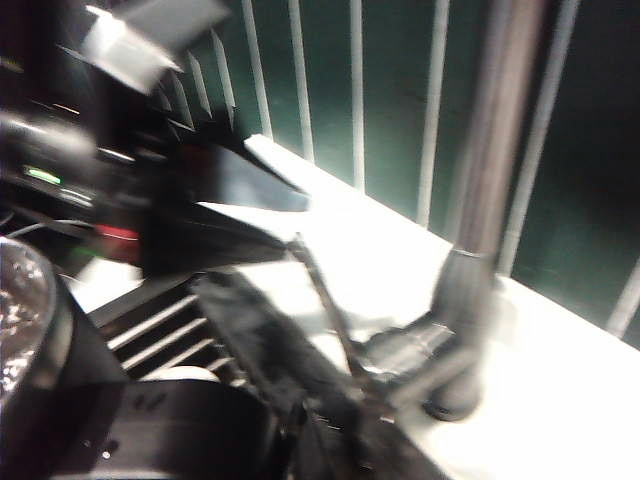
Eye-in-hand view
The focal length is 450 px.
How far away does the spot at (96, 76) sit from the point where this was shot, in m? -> 0.185
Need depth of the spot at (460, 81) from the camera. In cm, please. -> 29.8
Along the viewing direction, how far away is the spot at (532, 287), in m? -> 0.330
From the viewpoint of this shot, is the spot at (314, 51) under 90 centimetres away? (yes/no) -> Yes.
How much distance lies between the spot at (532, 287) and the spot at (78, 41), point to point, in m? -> 0.309
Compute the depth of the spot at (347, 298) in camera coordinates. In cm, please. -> 40.8
